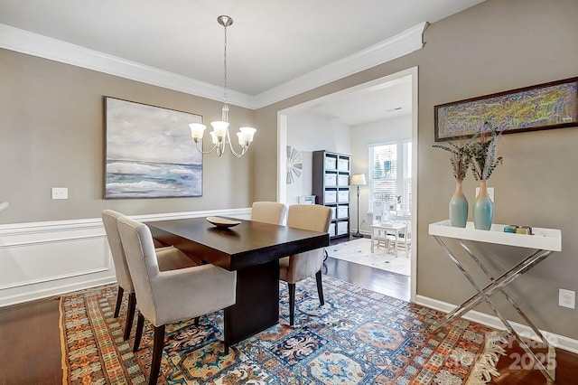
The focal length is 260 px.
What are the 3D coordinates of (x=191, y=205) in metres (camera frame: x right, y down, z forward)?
(-1.47, 0.20, 3.93)

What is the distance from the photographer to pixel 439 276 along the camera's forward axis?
2.52 m

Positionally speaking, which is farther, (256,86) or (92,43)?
(256,86)

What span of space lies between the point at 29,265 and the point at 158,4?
2.90 metres

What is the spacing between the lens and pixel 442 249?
2498 millimetres

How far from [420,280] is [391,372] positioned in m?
1.22

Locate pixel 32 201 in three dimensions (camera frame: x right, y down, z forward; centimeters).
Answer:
(-269, 9, 276)

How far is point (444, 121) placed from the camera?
8.04 ft

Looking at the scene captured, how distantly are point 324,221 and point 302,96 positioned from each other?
2.19 metres

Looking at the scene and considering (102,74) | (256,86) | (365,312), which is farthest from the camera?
(256,86)

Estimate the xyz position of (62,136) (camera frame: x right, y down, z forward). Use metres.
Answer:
(-2.51, -0.63, 2.92)

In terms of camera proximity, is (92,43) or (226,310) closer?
(226,310)

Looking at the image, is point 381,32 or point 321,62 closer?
point 381,32

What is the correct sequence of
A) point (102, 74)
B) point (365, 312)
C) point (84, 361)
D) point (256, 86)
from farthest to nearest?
1. point (256, 86)
2. point (102, 74)
3. point (365, 312)
4. point (84, 361)

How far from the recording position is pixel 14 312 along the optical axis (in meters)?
2.48

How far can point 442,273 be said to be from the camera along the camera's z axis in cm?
250

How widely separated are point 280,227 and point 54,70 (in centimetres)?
300

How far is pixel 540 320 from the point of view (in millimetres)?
2002

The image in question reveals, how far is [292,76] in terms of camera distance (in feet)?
12.4

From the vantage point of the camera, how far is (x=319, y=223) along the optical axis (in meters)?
2.54

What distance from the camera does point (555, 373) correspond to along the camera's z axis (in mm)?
1641

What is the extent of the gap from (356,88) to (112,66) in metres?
2.99

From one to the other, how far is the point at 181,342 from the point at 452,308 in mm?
2354
